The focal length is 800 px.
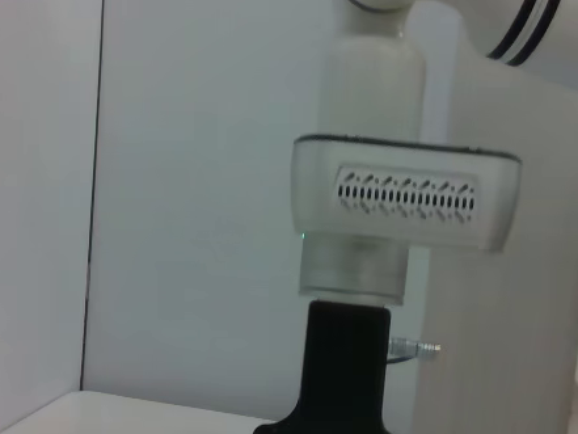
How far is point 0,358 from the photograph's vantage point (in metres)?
0.742

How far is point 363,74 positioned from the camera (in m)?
0.446

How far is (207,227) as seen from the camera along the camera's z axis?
0.888m

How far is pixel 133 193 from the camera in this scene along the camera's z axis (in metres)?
0.886

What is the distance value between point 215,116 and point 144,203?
0.126m

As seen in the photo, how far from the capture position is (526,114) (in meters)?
1.700

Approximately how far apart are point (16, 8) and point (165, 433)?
431mm

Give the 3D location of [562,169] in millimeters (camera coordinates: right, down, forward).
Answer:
(574, -98, 1718)

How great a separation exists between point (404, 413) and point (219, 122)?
1.282 feet

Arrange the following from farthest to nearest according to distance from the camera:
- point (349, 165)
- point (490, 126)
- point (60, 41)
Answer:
point (490, 126)
point (60, 41)
point (349, 165)

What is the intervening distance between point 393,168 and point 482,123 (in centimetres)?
135.0

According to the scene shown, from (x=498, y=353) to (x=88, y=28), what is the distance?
1.228 m

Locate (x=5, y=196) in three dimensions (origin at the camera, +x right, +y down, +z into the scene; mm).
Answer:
(-256, -19, 717)

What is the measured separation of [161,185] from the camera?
0.884m

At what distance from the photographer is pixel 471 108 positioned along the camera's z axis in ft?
5.545

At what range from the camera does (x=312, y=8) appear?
852 millimetres

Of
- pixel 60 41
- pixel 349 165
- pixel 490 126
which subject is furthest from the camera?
pixel 490 126

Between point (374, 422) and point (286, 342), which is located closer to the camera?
point (374, 422)

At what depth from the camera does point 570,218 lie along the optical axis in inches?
68.09

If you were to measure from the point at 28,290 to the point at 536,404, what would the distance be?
1.312 meters

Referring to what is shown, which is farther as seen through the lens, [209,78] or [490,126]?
[490,126]

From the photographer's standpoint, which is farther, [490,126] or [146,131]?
[490,126]

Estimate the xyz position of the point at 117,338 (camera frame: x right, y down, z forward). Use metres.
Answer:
(-0.198, 0.141, 0.910)
